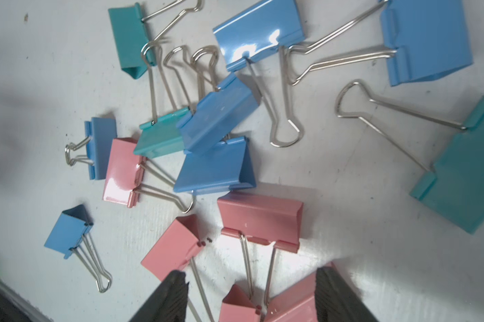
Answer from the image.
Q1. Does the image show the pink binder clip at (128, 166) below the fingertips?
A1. no

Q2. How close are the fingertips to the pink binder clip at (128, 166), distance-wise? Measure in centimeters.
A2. about 12.3 centimetres

